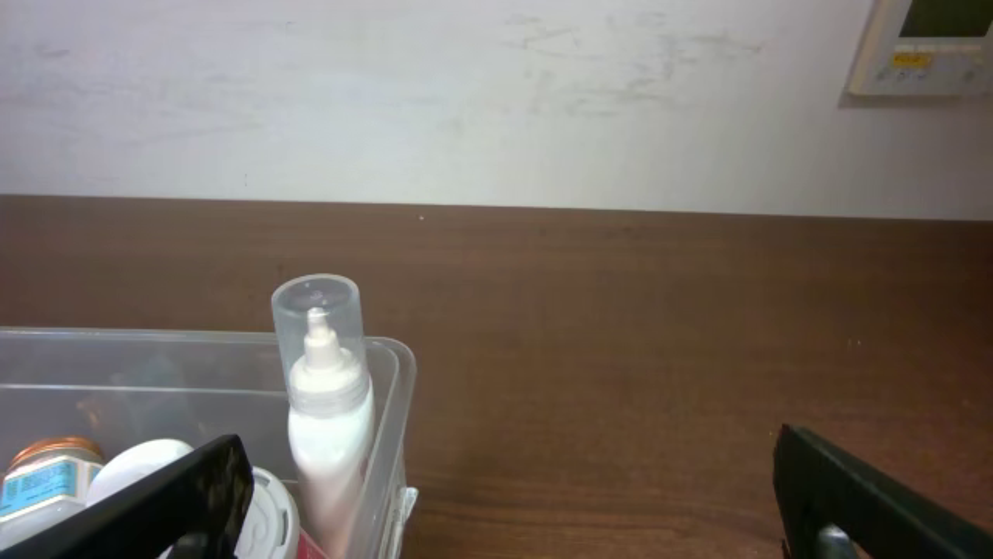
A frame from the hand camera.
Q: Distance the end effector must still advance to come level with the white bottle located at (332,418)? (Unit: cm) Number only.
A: 7.4
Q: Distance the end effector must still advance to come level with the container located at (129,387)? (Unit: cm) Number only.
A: 13.3
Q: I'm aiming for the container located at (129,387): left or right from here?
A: left
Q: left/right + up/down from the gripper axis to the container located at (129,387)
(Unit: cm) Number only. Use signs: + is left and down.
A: 18.4, 8.4
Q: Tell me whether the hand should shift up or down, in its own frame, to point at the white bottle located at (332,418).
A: down
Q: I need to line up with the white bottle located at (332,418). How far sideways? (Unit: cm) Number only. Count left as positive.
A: 5.9
